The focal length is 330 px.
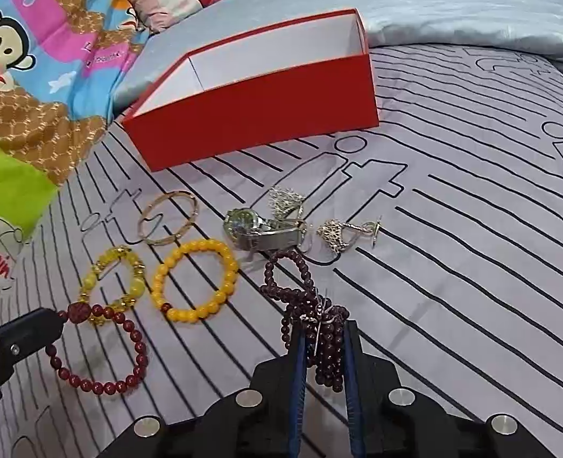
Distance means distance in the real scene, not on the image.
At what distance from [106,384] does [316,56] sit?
394mm

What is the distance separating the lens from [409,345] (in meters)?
0.142

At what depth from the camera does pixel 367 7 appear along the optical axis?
1.415 ft

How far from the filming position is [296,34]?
353 mm

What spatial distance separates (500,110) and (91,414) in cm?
39.1

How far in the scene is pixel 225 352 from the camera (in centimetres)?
17.1

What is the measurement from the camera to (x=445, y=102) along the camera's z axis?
0.835ft

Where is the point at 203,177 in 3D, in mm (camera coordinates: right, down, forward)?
(-68, -45, 283)

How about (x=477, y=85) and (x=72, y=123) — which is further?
(x=72, y=123)

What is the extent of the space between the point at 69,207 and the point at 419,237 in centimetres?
38.1

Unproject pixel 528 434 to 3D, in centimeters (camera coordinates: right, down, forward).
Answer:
(5.3, 4.5, 4.8)

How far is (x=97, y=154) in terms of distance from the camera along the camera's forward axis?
42.8cm

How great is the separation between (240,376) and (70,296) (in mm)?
188

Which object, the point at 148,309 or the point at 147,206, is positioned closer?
the point at 148,309

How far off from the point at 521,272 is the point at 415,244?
6.3 cm

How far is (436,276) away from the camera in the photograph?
0.521ft

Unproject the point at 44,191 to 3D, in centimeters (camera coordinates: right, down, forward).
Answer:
(-37.8, -6.6, 43.0)

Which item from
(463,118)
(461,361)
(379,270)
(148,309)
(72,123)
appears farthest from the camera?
(72,123)

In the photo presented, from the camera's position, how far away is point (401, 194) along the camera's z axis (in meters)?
0.202

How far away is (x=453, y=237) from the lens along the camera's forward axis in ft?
0.556

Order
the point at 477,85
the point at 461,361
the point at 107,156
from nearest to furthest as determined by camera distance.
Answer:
the point at 461,361
the point at 477,85
the point at 107,156

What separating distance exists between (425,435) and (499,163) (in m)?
0.204

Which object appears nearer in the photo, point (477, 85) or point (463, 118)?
point (463, 118)
